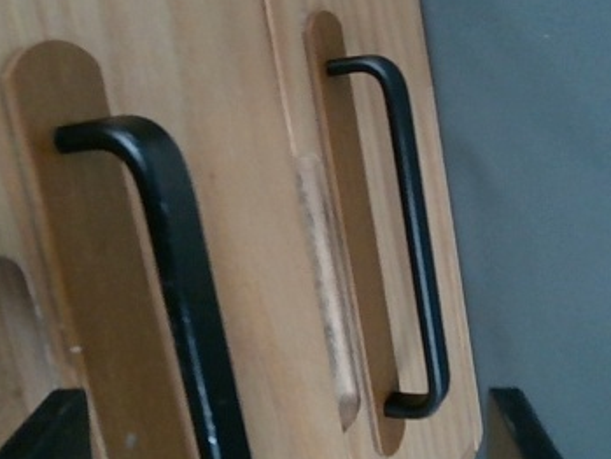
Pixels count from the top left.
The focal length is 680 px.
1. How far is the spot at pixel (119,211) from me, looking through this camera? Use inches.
Approx. 7.3 inches
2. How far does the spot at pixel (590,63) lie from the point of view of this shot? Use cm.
Approx. 35.7 centimetres
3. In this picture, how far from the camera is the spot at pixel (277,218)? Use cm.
Approx. 25.6 centimetres
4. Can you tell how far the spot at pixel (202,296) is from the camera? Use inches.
Approx. 6.6 inches
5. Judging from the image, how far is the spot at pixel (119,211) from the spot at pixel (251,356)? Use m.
Approx. 0.080 metres
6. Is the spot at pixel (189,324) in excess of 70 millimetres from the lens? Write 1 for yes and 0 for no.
1
